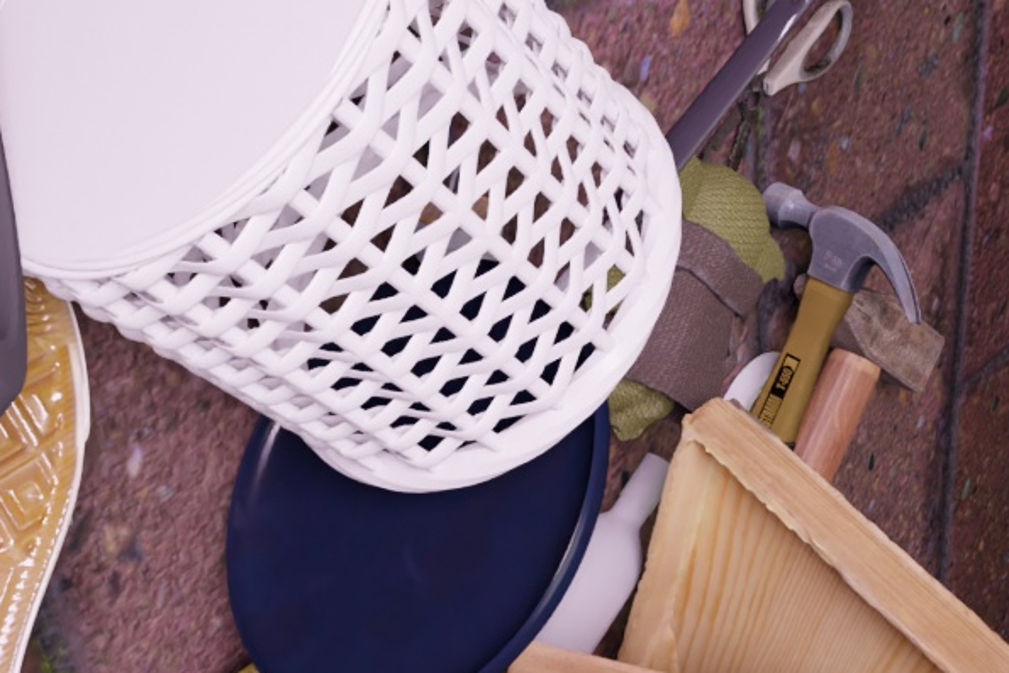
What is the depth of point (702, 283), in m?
0.79
